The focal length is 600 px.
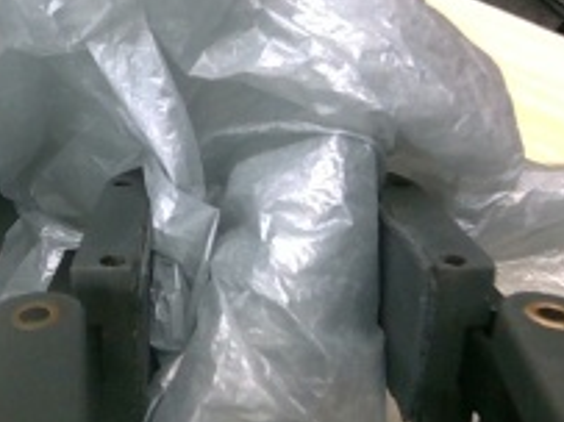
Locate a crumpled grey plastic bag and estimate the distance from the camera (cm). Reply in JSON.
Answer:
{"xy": [268, 123], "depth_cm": 9.4}

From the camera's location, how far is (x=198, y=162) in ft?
0.31

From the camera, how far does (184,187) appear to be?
93mm

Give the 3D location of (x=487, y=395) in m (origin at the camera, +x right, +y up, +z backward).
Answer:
(0.024, -0.022, -0.078)

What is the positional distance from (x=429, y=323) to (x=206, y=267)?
0.105ft

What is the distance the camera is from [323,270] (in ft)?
0.29

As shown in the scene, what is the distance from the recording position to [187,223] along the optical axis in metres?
0.09

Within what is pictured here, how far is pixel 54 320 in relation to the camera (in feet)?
0.21

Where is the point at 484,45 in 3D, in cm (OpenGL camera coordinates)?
(14.0, 11.6, -43.6)

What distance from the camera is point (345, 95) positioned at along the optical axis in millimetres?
91

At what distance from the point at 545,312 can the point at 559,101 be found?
0.39 metres

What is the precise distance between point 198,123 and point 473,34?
38.7 cm

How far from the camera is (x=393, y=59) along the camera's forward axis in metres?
0.09

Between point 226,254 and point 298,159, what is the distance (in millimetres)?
18

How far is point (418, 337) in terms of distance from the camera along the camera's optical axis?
0.272ft
